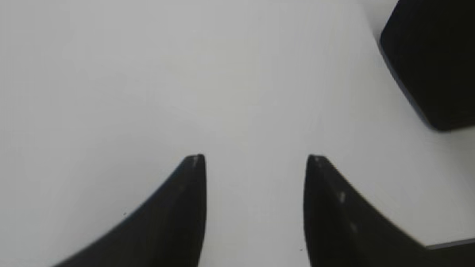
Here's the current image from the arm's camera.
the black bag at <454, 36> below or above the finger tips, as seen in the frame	Above.
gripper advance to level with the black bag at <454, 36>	262 mm.
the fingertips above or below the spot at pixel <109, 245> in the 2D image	Above.
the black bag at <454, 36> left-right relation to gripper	Right.
